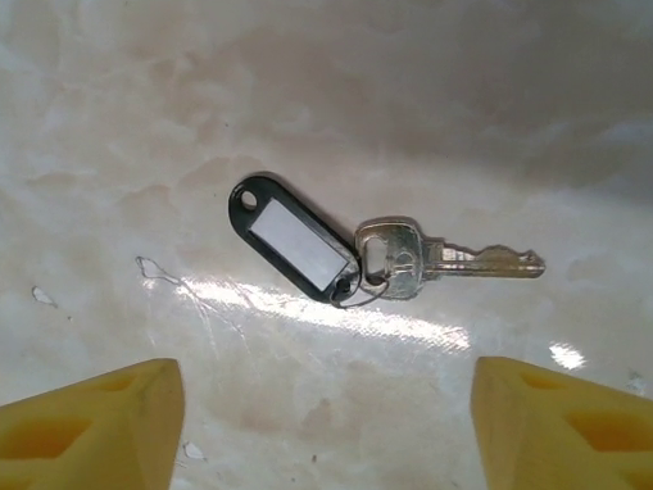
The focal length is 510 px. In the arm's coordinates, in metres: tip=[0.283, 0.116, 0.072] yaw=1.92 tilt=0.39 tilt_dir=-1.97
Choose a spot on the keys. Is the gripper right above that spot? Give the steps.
Keys: pixel (391, 259)
Going straight down, the gripper lands at: (385, 270)
Gap right in the image ≈ 0.002 m
Gap up in the image ≈ 0.003 m
Image right, in the arm's axes = (cos(yaw), sin(yaw)) = (cos(1.92), sin(1.92)) = (-0.342, 0.940)
Image up, in the arm's axes = (-sin(yaw), cos(yaw)) = (-0.940, -0.342)
Move = gap right × image right + gap up × image up = 0.002 × (-0.342, 0.940) + 0.003 × (-0.940, -0.342) = (-0.004, 0.001) m
Target = tip + move = (0.283, 0.116) + (-0.004, 0.001) = (0.279, 0.117) m
Distance to move = √((-0.004)² + 0.001²) = 0.004 m
Lined up (within 0.02 m)? 0.004 < 0.02, so yes
